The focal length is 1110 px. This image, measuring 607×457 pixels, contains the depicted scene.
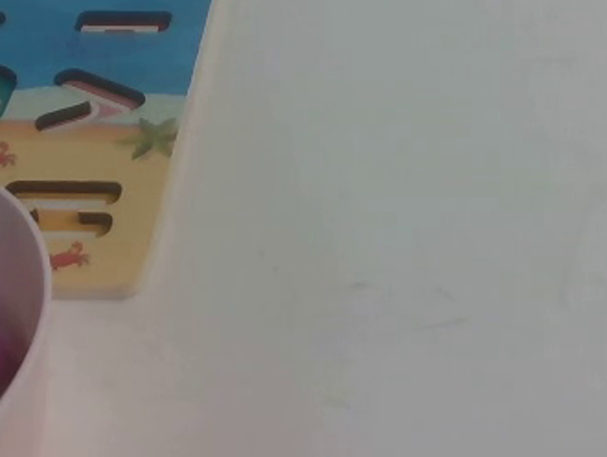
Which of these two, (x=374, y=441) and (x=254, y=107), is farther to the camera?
(x=254, y=107)

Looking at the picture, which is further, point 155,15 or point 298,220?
point 155,15

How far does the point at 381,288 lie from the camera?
30.9 cm

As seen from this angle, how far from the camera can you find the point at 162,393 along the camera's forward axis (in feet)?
0.951

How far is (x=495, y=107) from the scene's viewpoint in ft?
1.186

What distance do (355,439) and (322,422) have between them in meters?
0.010

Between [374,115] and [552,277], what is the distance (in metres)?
0.092

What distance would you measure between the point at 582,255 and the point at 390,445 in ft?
0.266

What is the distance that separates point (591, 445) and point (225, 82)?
186mm

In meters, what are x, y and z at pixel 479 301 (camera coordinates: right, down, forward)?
(0.047, 0.020, 0.300)

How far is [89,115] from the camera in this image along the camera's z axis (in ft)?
1.212

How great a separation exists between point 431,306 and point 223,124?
107 millimetres

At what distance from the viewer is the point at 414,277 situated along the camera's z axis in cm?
31.0

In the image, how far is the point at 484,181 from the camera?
33.6cm

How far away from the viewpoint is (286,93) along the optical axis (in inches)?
14.92

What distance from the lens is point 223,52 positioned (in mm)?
399

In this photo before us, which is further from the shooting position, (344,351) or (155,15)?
(155,15)

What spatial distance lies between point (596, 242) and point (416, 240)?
50 mm

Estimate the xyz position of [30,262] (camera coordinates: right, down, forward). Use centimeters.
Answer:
(-6.7, 0.8, 27.3)

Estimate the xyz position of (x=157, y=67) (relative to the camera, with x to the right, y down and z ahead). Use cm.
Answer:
(-5.1, -5.7, 38.7)

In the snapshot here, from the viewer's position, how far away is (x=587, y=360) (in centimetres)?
28.0
